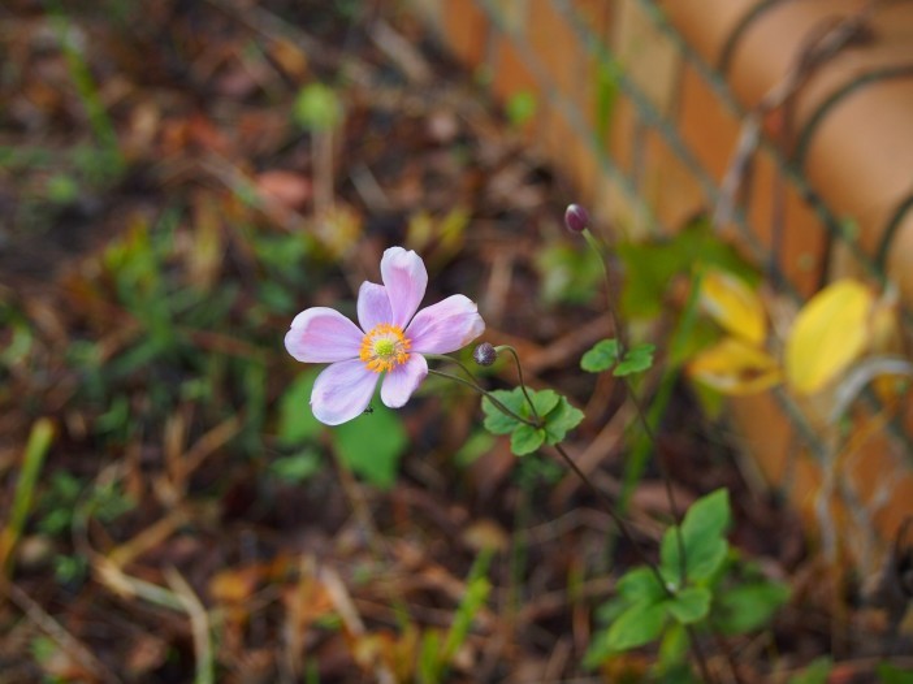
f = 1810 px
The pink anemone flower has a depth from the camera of 50.2 centimetres.
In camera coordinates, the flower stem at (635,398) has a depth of 54.3 centimetres.
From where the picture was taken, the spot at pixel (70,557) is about 84.1 centimetres away.
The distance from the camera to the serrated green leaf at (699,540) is 60.8 centimetres.
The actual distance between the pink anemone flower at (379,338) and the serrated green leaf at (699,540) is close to 16.3 centimetres.
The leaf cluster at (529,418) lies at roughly 53.8 centimetres from the camera.
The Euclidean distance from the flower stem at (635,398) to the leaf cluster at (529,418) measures 3.3 centimetres.
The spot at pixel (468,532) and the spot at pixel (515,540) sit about 2.2 centimetres from each other.
